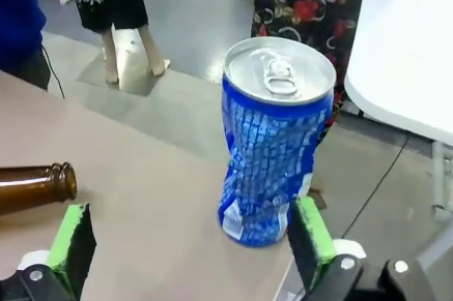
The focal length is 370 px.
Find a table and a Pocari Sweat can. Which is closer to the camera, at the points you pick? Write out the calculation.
Table: pixel (142, 186), depth ≈ 27.0 cm
Pocari Sweat can: pixel (272, 141), depth ≈ 16.3 cm
Depths: 16.3 < 27.0
Closer: Pocari Sweat can
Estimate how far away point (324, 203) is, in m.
1.256
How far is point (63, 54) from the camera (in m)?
2.010
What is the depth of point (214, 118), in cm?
160.0
